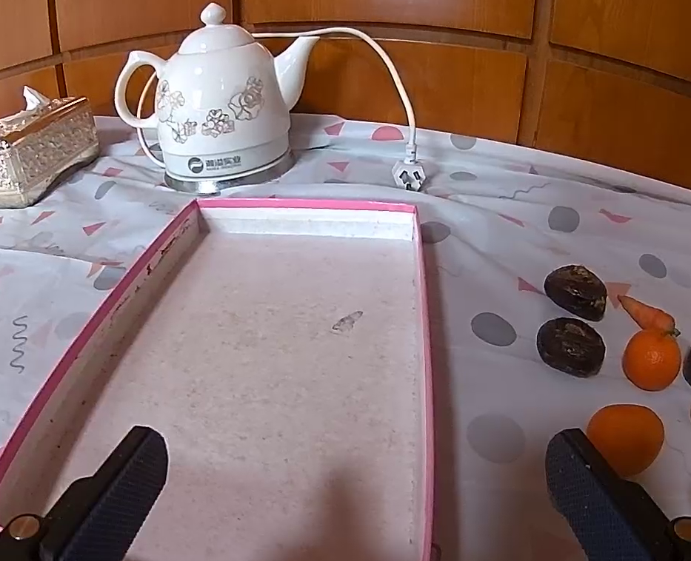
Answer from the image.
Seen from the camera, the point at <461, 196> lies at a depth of 417mm.
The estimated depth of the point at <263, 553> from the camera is 159mm.
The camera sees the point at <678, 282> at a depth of 342mm.
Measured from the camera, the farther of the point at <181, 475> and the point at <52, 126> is the point at <52, 126>.
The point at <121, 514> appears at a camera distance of 78mm.
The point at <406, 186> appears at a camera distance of 455mm.
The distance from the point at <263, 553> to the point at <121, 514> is 103mm.
